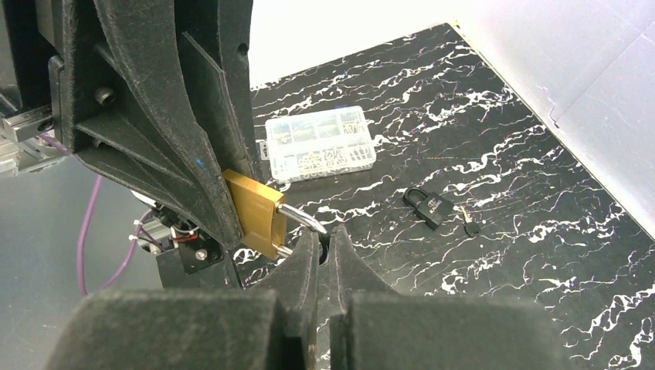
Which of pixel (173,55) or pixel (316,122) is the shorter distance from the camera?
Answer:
pixel (173,55)
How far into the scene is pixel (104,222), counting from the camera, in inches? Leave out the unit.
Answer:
25
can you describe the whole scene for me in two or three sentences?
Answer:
a brass-coloured padlock is held up by a black mechanical gripper on the left, while the camera's own dark gripper fingers reach in from the bottom to its metal shackle. below is a black surface with white marble-like veins, with a clear compartment box, a black padlock and a small key-like item lying on it. there are white panels along the back and right, and a purple cable on the left.
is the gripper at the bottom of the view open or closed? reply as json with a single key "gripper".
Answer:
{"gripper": "closed"}
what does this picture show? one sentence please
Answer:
two dark grippers meet at a brass-coloured padlock above a black marble-patterned surface that has a clear plastic box and a black padlock on it.
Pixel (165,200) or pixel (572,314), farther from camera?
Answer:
pixel (572,314)
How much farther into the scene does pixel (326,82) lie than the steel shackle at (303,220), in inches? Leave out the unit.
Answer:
25
